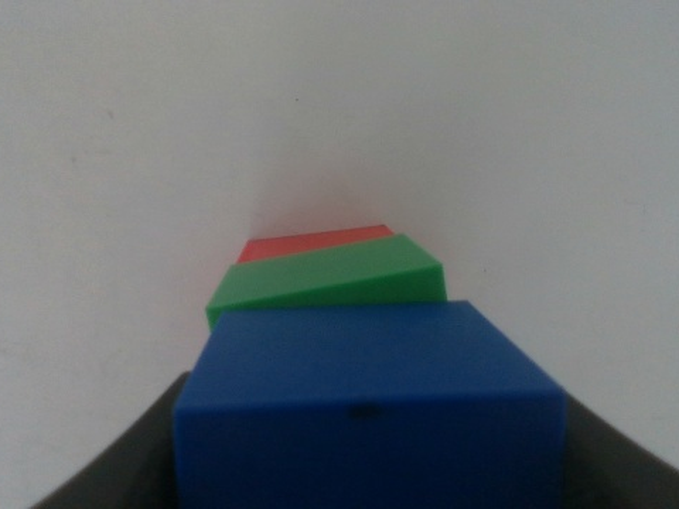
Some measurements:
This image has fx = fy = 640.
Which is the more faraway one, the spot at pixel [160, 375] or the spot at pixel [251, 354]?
The spot at pixel [160, 375]
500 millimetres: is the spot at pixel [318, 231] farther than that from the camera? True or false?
False
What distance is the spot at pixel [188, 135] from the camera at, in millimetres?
Around 223 millimetres
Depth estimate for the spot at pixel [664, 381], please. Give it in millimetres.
Around 250 millimetres
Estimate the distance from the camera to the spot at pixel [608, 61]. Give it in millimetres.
Around 232 millimetres
